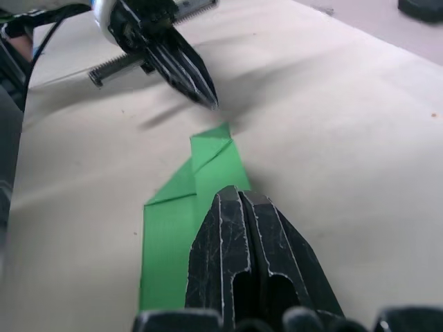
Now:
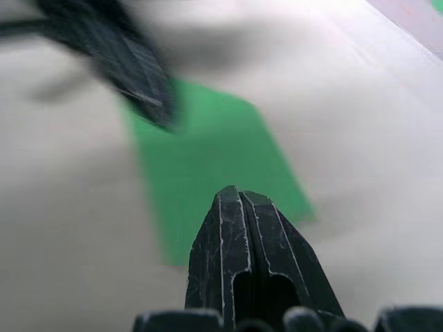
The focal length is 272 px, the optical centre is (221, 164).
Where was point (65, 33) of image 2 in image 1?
moved
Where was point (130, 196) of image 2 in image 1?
hidden
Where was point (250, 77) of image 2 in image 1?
[324, 153]
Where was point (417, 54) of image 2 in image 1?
out of view
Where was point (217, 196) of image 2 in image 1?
on the gripper
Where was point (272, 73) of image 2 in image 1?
[344, 147]
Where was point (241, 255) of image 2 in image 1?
on the gripper
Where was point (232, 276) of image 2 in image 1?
on the gripper
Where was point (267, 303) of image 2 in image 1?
on the gripper
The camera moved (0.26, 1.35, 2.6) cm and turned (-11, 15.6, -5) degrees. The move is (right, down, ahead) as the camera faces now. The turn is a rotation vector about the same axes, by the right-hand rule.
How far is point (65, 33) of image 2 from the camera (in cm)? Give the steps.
Match in image 1: it moved, so can't triangulate
Depth ~ 13.1 cm
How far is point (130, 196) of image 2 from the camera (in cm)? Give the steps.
Match in image 1: hidden, so can't triangulate
Depth ~ 12.2 cm
